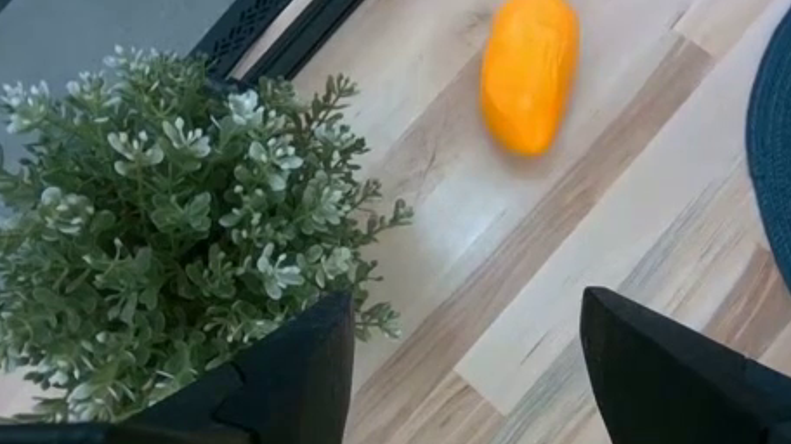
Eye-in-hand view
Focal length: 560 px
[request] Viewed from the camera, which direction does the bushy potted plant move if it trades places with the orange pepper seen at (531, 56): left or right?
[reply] Right
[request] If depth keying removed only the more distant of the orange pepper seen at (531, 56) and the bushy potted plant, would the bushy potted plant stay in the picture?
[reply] Yes
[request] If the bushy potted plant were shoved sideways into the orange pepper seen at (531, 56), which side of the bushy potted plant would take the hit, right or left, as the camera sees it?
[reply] Right
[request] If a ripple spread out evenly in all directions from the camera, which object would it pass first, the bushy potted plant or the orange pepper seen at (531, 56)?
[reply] The bushy potted plant
